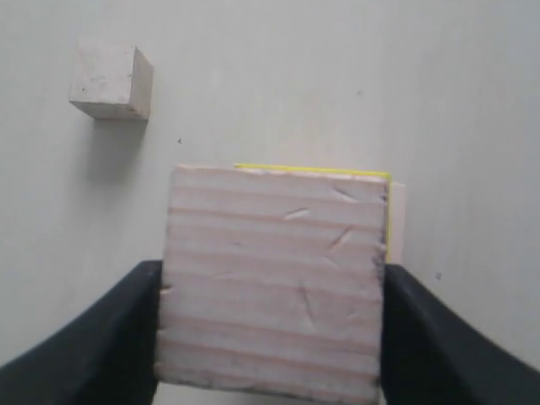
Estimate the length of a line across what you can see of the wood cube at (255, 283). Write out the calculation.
True size: about 4.6 cm
Edge pixels: (163, 278), (381, 291)
Apparent size = sqrt((381 - 163)^2 + (291 - 278)^2) = 218 px
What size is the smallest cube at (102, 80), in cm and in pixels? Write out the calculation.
True size: about 5.0 cm
Edge pixels: (72, 78), (151, 84)
Apparent size = sqrt((151 - 72)^2 + (84 - 78)^2) = 79 px
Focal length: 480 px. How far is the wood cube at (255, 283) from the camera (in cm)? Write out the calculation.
Distance from the camera = focal length * true size / apparent size = 480 * 4.6 / 218 = 10.1 cm
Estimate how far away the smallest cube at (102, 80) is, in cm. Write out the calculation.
Distance from the camera = focal length * true size / apparent size = 480 * 5.0 / 79 = 30.4 cm
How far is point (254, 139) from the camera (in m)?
0.330
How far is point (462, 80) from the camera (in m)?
0.327
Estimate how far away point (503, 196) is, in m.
0.312
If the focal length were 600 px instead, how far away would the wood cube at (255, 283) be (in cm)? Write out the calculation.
Distance from the camera = focal length * true size / apparent size = 600 * 4.6 / 218 = 12.7 cm
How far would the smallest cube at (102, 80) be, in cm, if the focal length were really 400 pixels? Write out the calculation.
Distance from the camera = focal length * true size / apparent size = 400 * 5.0 / 79 = 25.3 cm
